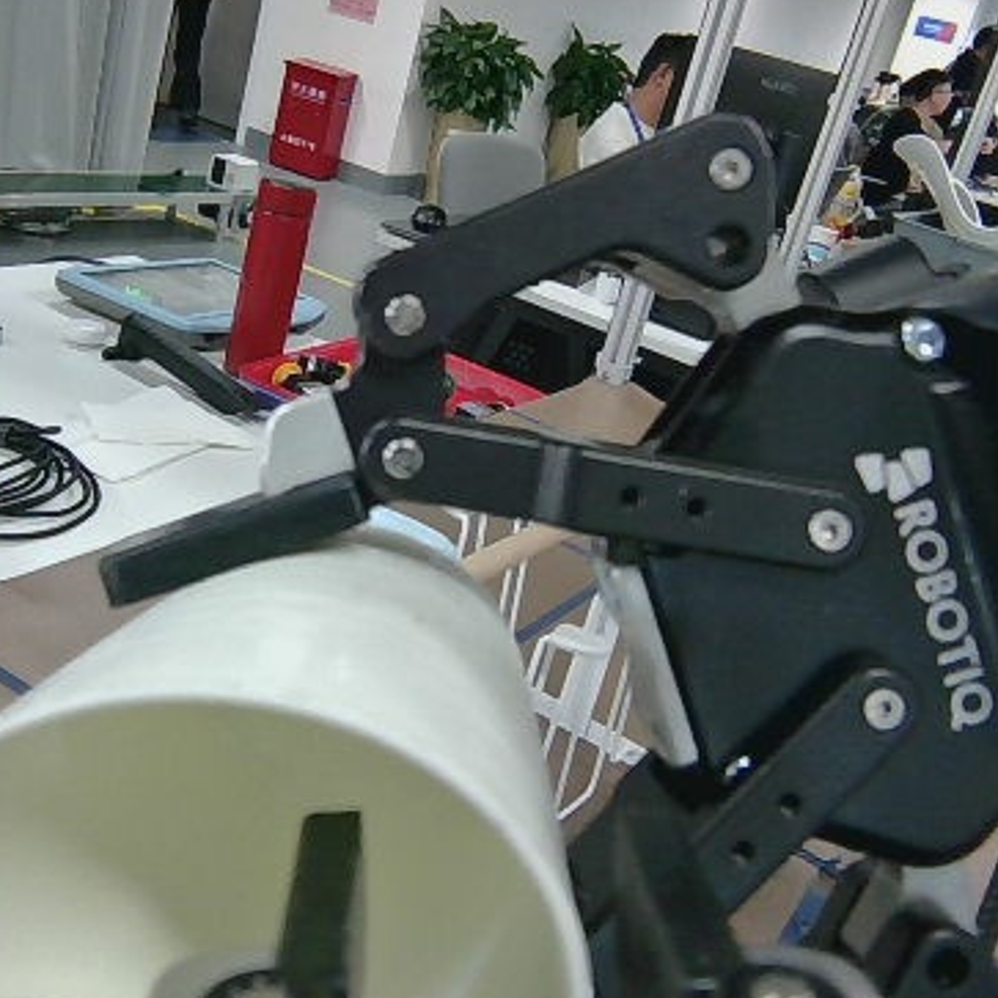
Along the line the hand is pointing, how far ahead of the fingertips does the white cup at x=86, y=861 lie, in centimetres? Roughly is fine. 2 centimeters.
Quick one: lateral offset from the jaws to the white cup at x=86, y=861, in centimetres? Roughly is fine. Left 6 centimeters.
